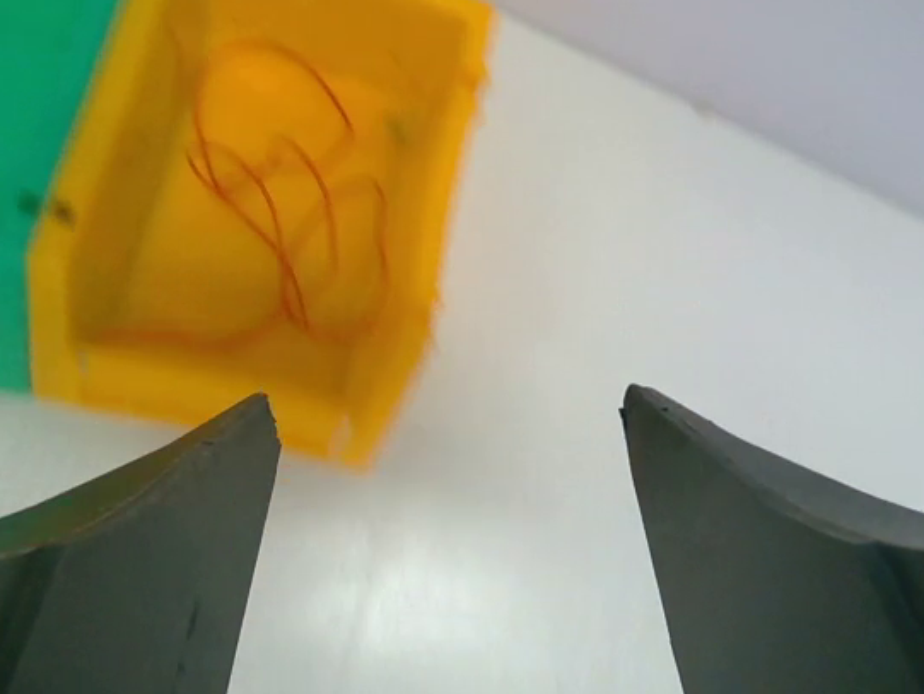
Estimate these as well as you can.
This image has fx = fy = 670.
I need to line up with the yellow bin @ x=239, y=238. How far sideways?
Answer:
Left by 91 mm.
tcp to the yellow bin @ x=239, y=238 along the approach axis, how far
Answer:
127 mm.
